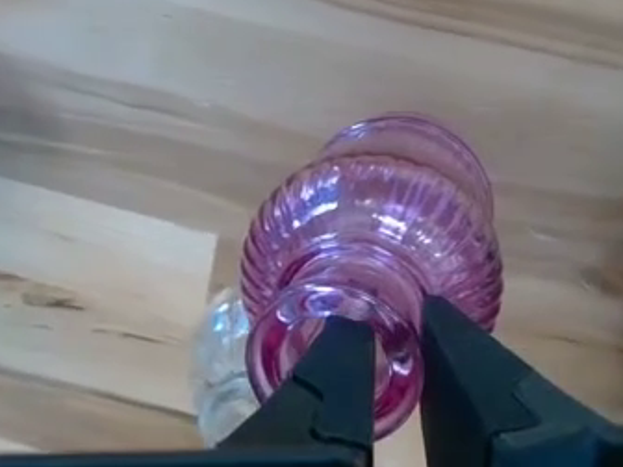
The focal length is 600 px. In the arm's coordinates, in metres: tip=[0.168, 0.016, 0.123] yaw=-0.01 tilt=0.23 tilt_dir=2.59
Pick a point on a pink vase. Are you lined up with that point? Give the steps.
Pink vase: at (373, 265)
Where the gripper would land: (395, 326)
Error right in the picture ≈ -0.004 m
Error up in the picture ≈ 0.010 m
Picture right, in the arm's axes = (cos(yaw), sin(yaw)) = (cos(-0.01), sin(-0.01)) = (1.000, -0.010)
Picture up, in the arm's axes = (-sin(yaw), cos(yaw)) = (0.010, 1.000)
Move = error right × picture right + error up × picture up = -0.004 × (1.000, -0.010) + 0.010 × (0.010, 1.000) = (-0.004, 0.010) m
Target = tip + move = (0.168, 0.016) + (-0.004, 0.010) = (0.164, 0.026) m
Length of the move = √((-0.004)² + 0.010²) = 0.011 m
Lined up (within 0.02 m)? 0.011 < 0.02, so yes
